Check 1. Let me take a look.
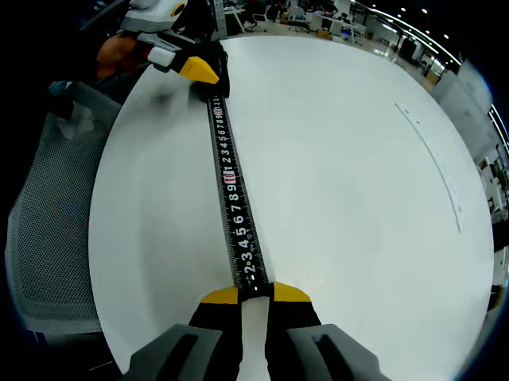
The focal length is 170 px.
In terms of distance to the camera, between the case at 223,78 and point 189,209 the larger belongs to the case at 223,78.
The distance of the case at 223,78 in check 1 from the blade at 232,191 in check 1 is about 16.7 centimeters.
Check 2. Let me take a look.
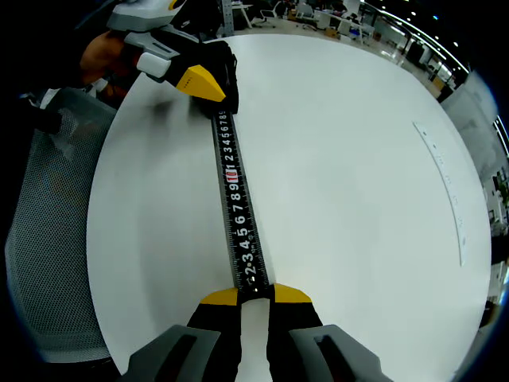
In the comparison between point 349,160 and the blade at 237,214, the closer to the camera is the blade at 237,214.
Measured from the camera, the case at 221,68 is 13.6 centimeters away.
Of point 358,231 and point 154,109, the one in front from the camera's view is point 358,231.
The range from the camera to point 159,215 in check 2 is 14.2 centimeters.
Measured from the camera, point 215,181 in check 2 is 15.2 centimeters away.
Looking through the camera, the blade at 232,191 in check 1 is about 13.0 centimeters away.
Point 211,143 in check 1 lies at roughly 17.2 centimeters from the camera.
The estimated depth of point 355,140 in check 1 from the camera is 17.5 centimeters.
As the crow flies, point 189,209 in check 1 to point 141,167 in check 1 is 9.2 centimeters.
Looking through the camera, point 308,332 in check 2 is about 5.2 centimeters away.
